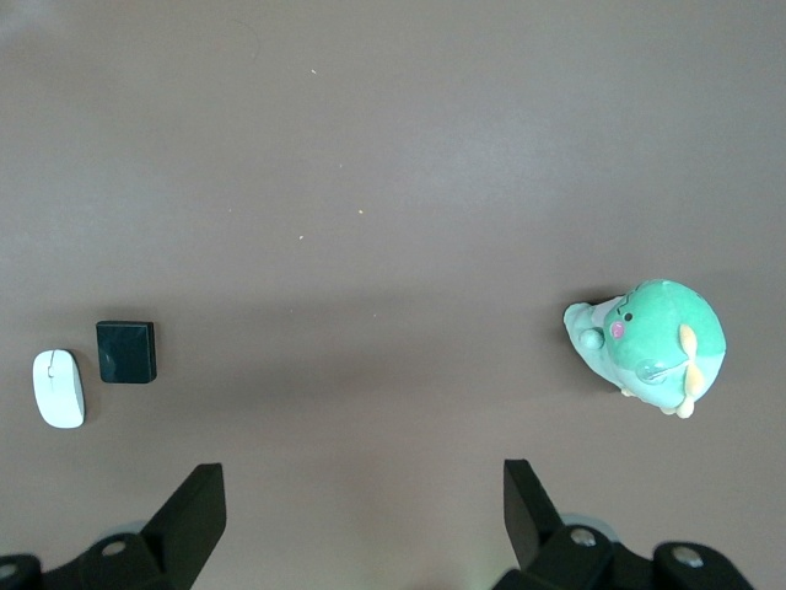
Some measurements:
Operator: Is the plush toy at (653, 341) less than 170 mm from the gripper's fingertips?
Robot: No.
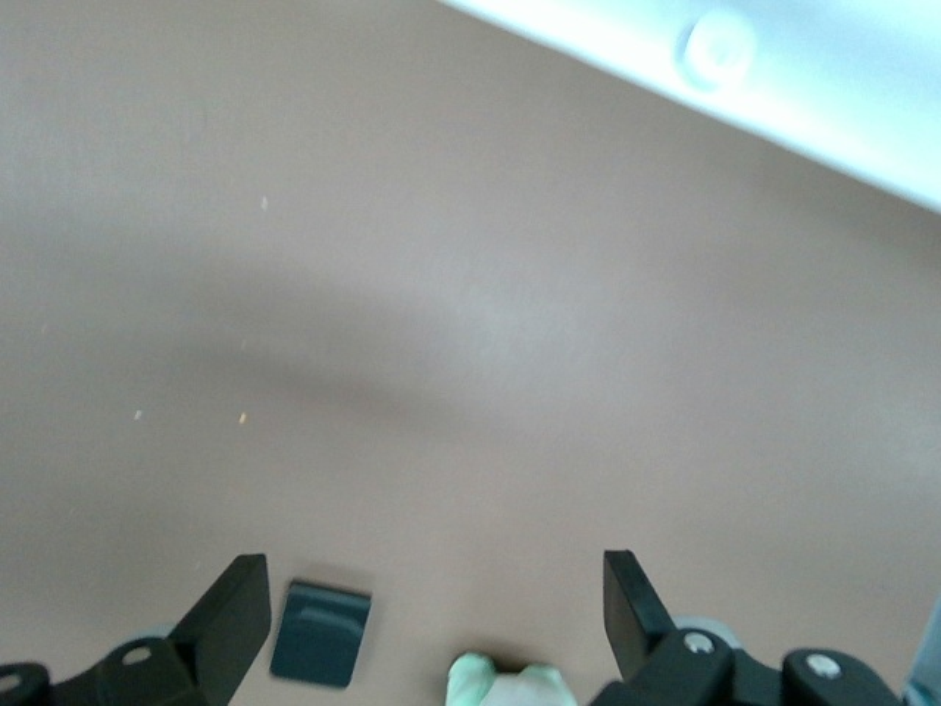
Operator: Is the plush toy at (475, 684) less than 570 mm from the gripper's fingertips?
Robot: Yes.
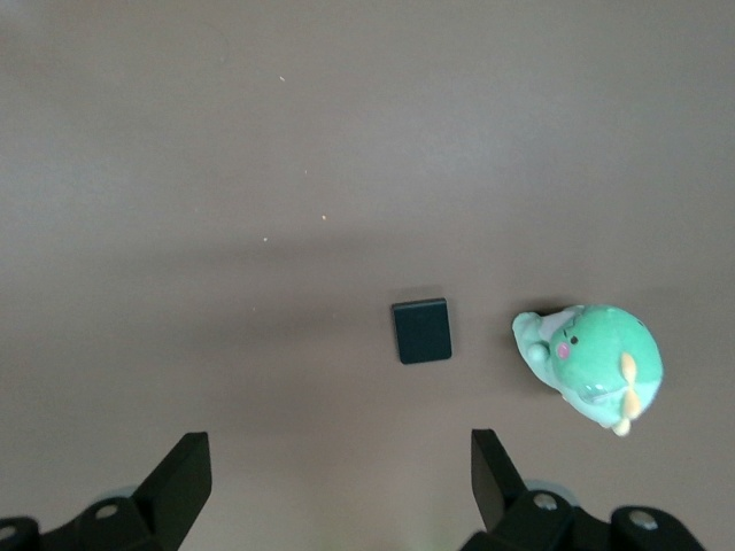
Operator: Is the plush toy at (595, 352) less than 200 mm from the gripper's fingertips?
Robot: No.
